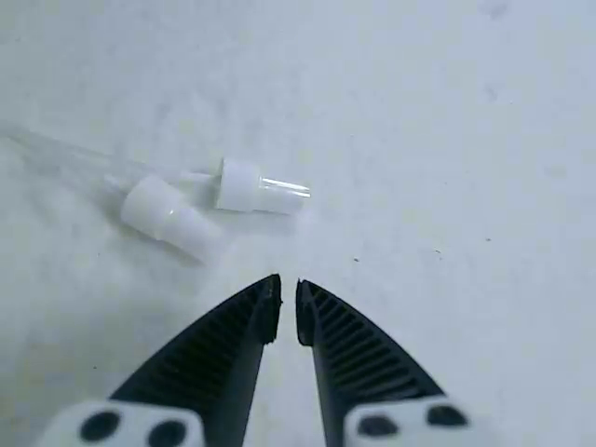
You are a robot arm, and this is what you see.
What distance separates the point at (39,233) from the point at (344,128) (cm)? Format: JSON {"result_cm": 17.0}
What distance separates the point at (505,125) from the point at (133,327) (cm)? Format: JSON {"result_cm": 26.9}
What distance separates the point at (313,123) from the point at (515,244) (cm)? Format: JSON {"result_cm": 14.4}
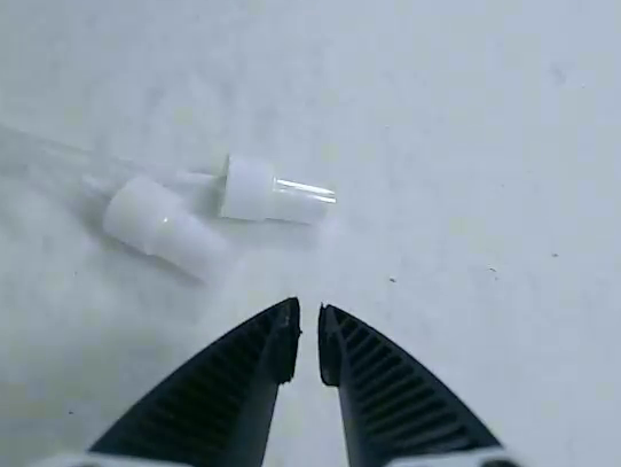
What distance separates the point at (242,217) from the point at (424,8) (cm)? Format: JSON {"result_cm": 18.2}
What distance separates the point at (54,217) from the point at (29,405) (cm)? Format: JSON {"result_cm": 7.0}
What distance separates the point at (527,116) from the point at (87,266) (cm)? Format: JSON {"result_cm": 23.4}
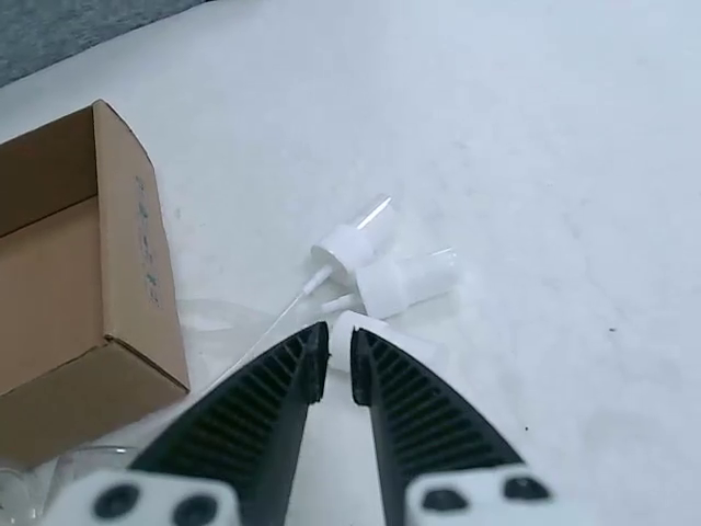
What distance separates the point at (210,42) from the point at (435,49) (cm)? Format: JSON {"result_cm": 17.5}
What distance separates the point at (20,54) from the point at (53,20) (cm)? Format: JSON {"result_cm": 4.0}
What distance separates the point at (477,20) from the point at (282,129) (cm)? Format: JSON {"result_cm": 14.9}
